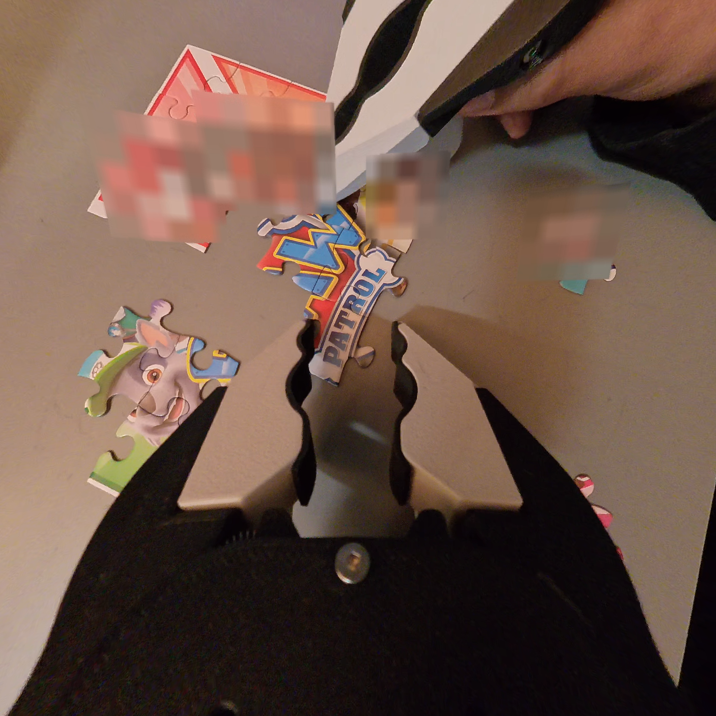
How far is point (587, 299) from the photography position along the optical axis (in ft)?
0.525

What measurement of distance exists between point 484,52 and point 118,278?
0.595 ft

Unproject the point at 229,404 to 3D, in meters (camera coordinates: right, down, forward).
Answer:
(-0.037, 0.014, 0.088)

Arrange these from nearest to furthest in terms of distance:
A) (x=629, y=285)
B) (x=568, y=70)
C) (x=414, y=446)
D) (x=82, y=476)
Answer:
(x=414, y=446)
(x=568, y=70)
(x=82, y=476)
(x=629, y=285)

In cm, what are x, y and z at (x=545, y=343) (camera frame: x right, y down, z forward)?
(9.7, -0.7, 15.6)

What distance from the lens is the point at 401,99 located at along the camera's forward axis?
0.112m

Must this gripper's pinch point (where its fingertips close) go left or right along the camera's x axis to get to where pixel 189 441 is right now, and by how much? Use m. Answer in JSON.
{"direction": "left", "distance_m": 0.043}

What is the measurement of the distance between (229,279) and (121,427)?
8.7 cm

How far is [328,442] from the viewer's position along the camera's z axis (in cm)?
14.4

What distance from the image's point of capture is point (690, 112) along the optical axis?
15.3 cm

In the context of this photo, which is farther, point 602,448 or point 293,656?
point 602,448

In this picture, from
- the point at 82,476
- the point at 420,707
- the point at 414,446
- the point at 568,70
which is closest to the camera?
the point at 420,707

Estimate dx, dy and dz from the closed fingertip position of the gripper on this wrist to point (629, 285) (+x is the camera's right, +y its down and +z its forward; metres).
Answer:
(0.146, -0.025, 0.009)

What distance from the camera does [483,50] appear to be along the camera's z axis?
0.310 feet

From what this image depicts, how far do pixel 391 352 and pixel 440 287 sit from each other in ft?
0.145

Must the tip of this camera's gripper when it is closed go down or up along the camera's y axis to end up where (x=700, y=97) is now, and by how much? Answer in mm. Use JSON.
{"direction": "up", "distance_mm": 111}

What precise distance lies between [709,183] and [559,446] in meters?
0.172

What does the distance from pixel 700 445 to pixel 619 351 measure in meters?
0.058

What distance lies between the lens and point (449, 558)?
0.167 ft

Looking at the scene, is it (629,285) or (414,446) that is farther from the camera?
(629,285)

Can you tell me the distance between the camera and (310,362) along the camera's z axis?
150 mm

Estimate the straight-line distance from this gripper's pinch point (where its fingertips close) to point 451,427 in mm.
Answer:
83

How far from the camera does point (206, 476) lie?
0.068 metres

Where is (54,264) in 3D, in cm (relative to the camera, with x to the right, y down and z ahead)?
(-15.6, -4.8, 15.4)

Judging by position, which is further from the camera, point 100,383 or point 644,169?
point 644,169

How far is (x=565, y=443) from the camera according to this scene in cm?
14.7
